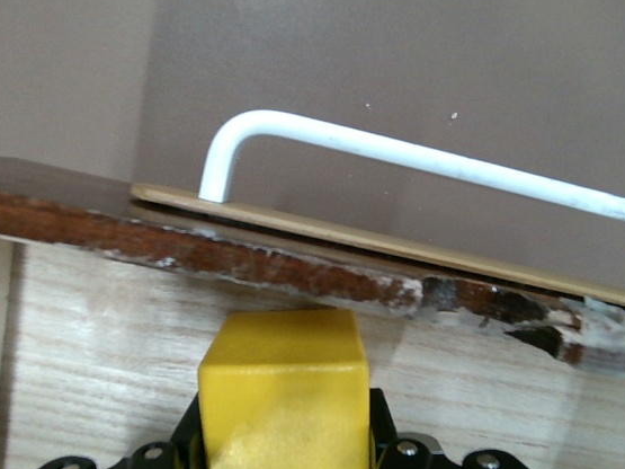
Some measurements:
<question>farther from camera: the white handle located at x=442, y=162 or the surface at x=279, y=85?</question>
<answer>the surface at x=279, y=85</answer>
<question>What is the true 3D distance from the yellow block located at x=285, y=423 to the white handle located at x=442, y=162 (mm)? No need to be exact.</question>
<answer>roughly 90 mm</answer>
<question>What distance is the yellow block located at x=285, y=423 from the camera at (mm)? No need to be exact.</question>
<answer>roughly 125 mm</answer>
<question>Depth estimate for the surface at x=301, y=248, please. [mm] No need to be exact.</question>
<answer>roughly 106 mm</answer>
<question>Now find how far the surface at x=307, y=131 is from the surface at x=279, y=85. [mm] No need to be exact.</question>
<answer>roughly 149 mm</answer>
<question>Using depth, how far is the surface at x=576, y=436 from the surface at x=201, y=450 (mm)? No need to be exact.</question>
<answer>roughly 161 mm</answer>
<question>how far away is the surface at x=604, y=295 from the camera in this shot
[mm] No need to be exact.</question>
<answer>roughly 132 mm</answer>
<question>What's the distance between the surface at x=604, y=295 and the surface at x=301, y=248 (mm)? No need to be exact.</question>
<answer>roughly 98 mm</answer>
